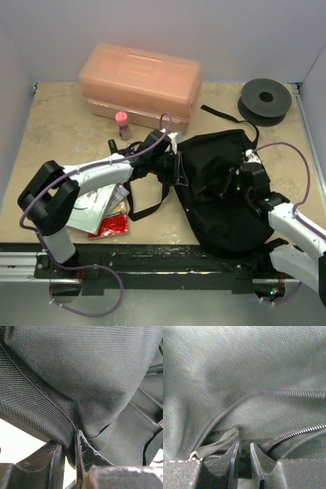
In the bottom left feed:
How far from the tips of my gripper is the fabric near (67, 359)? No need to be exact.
The fabric near (67, 359) is 8 cm away.

